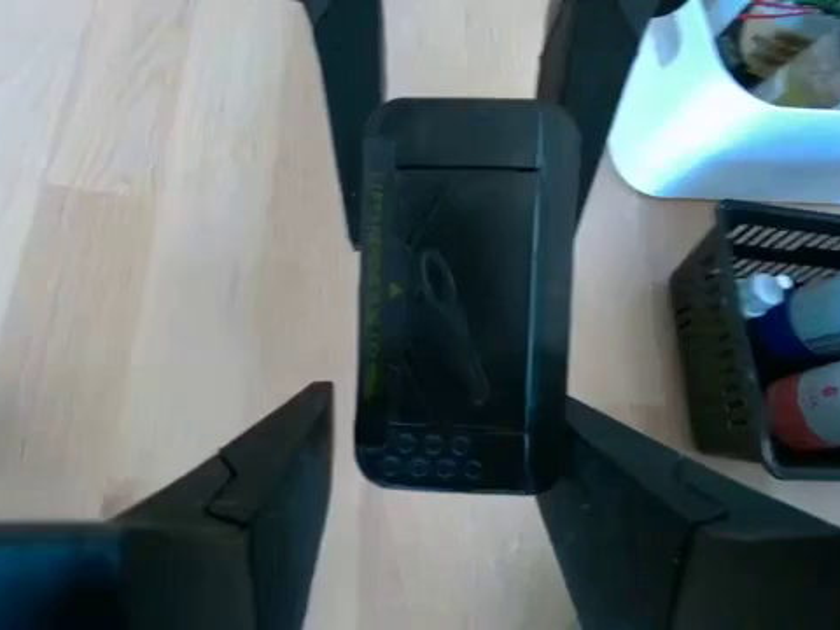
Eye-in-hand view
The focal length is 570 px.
The gap from the gripper tips to the white bin at pixel x=734, y=149 is around 8.8 inches.
